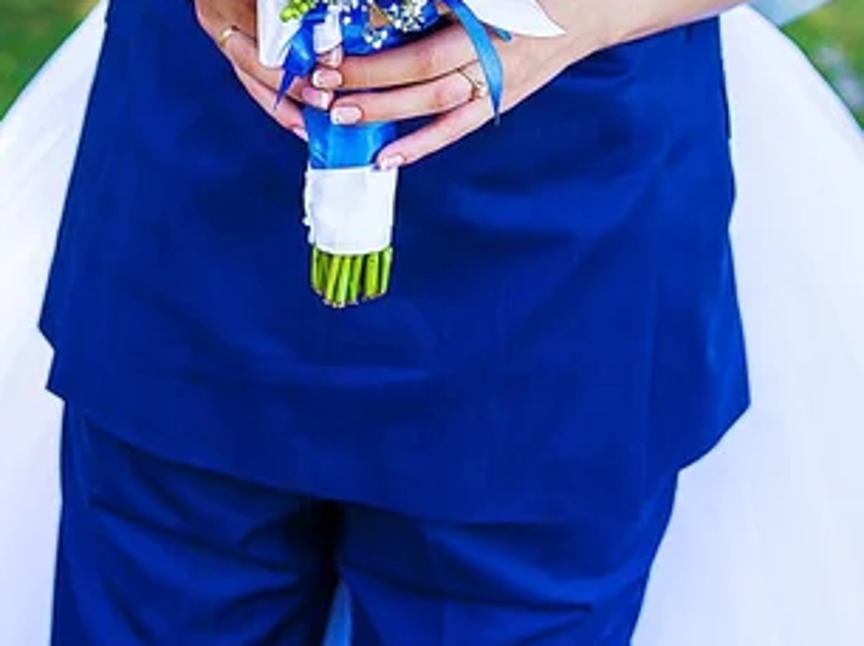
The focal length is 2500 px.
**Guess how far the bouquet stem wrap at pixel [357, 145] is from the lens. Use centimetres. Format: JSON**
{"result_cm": 133}

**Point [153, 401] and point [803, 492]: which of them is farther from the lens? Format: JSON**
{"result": "point [803, 492]"}

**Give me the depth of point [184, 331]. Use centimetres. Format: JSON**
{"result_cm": 149}

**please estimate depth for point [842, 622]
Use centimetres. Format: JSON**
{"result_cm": 179}

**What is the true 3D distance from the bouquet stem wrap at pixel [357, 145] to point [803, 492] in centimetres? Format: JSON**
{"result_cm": 64}

